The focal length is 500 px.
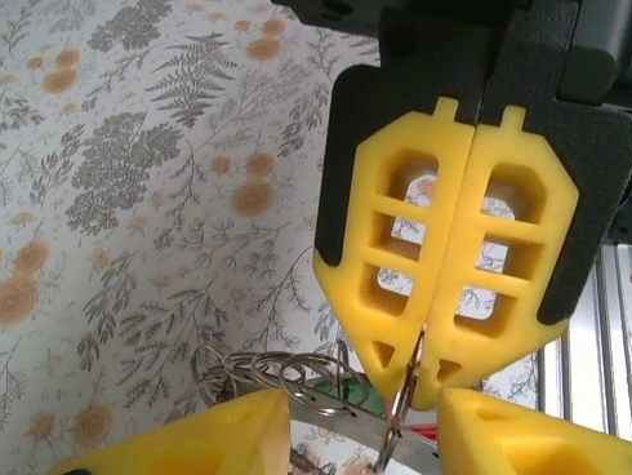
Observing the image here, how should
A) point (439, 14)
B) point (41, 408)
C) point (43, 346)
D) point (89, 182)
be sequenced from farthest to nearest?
point (89, 182)
point (43, 346)
point (41, 408)
point (439, 14)

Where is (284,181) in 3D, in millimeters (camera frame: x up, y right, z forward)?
(53, -29, 480)

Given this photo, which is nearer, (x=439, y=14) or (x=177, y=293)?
(x=439, y=14)

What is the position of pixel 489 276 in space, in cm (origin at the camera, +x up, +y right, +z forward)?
(-0.7, 3.2, 9.1)

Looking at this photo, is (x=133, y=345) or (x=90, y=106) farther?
(x=90, y=106)

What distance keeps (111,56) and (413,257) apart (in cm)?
62.5

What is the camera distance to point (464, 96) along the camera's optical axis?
0.08m

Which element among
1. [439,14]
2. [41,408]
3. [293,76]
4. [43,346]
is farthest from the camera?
[293,76]

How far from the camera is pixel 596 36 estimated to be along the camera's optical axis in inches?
2.91

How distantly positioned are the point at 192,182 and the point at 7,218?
0.587 feet

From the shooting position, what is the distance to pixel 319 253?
101 mm

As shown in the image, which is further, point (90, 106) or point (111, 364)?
point (90, 106)

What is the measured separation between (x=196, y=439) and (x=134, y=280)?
0.39 m

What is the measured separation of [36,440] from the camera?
380mm

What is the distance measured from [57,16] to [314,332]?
1.877 ft

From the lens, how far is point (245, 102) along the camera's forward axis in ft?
1.79

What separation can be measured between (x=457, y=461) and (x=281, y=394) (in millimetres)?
31

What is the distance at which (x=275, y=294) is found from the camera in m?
0.42

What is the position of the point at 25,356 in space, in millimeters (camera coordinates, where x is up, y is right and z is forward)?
(-95, -231, 417)

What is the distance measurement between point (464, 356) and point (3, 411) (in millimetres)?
412

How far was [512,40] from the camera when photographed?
0.08 m

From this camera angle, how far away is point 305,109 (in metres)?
0.53

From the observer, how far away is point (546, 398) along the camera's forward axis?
1.133 feet
